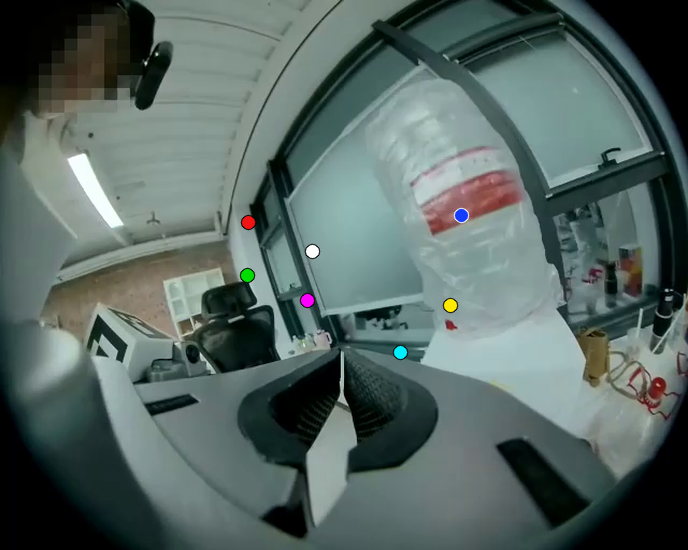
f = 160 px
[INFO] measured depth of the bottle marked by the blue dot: 20 cm
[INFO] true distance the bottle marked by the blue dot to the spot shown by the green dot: 252 cm
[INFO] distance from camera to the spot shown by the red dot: 221 cm
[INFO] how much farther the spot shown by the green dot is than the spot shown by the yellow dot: 190 cm
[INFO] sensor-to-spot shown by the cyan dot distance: 103 cm
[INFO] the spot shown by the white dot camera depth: 150 cm
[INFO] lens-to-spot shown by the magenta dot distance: 158 cm
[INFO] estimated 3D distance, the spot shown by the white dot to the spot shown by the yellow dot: 136 cm
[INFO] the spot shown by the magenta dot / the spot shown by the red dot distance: 163 cm
